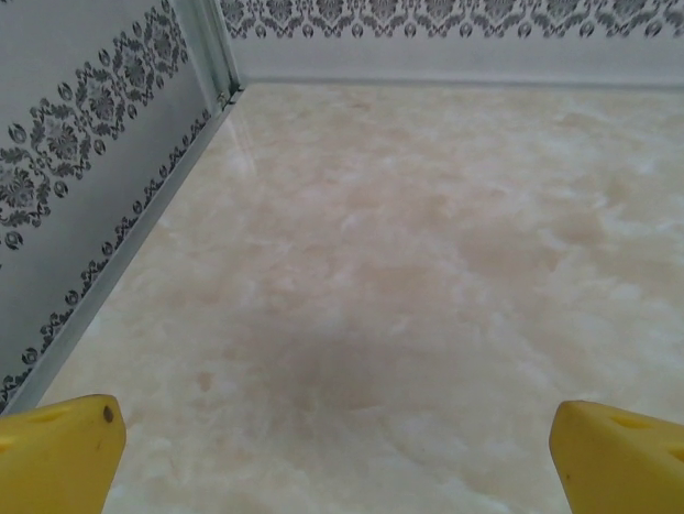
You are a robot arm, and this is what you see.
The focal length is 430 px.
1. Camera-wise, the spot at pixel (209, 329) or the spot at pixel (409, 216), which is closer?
The spot at pixel (209, 329).
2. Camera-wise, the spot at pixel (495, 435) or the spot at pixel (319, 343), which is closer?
The spot at pixel (495, 435).
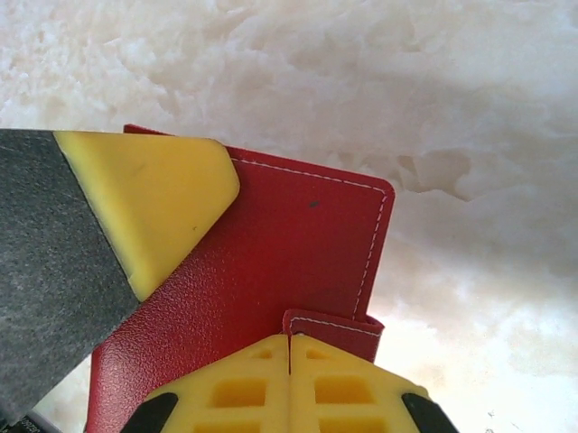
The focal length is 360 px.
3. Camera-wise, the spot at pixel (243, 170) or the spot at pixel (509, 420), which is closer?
The spot at pixel (243, 170).
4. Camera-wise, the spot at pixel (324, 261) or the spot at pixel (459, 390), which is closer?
The spot at pixel (324, 261).
